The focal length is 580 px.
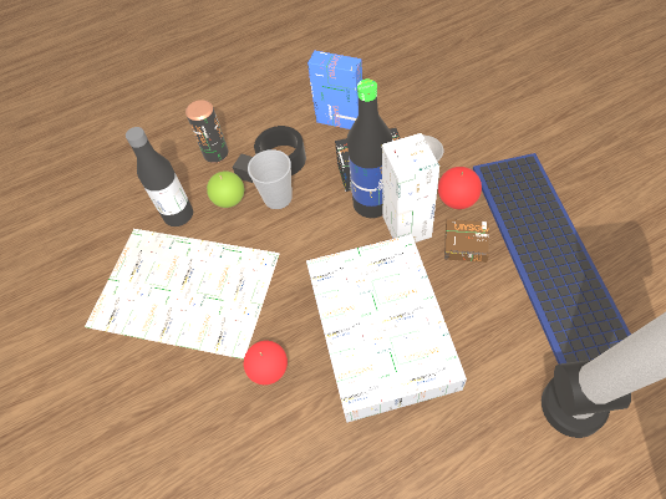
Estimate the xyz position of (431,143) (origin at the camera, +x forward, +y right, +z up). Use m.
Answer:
(1.169, 0.202, 0.217)

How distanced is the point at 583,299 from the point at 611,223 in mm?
187

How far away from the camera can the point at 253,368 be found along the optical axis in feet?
2.97

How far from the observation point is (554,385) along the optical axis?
874 mm

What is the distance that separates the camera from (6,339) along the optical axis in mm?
1034

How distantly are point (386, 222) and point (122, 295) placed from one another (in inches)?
19.68

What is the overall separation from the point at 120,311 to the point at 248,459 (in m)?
0.36

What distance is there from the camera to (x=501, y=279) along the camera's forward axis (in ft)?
3.32

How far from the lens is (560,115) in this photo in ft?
3.93

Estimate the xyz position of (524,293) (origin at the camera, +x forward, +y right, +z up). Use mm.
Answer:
(995, 334, -76)

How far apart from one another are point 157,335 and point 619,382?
725 millimetres

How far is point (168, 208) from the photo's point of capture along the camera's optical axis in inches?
42.43

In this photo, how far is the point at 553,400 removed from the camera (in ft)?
2.83

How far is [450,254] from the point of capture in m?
1.02
